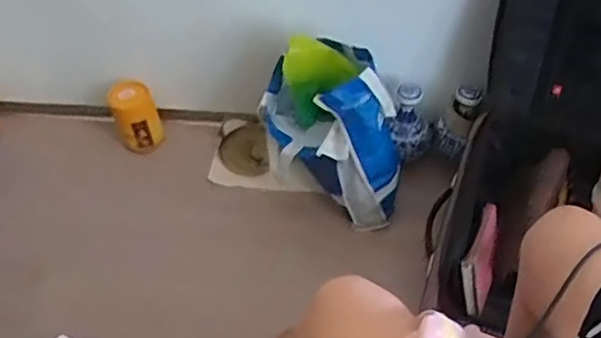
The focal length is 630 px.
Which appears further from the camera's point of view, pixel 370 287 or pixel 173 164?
pixel 173 164

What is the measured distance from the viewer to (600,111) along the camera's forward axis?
1.162 m

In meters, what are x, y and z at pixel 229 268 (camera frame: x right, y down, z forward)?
(-0.129, 0.186, 1.172)

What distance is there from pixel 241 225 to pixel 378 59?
0.496 meters

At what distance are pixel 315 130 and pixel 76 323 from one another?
52.9 cm

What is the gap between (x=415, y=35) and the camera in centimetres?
126.0

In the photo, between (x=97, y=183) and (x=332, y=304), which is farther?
(x=97, y=183)

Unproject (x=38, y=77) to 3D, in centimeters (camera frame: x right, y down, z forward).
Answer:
(-56.2, -19.5, 143.3)

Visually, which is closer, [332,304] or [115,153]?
[332,304]

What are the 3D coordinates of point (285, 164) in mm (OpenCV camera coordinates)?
(-29, -8, 1249)

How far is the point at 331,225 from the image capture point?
1206mm

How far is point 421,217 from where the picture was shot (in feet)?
3.896

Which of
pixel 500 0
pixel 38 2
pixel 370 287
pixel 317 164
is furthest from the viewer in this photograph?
pixel 38 2

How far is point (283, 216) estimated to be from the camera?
1196 mm

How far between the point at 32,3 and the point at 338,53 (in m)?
0.633

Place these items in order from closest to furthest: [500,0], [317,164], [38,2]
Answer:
[500,0] → [317,164] → [38,2]

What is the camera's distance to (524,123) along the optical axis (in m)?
1.135

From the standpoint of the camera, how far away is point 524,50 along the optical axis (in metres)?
1.181

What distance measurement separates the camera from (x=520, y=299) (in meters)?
0.702

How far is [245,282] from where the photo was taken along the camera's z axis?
117.2 cm

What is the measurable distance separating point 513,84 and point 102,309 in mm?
888

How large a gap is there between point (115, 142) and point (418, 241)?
667 mm

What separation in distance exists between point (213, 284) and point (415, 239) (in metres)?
0.389
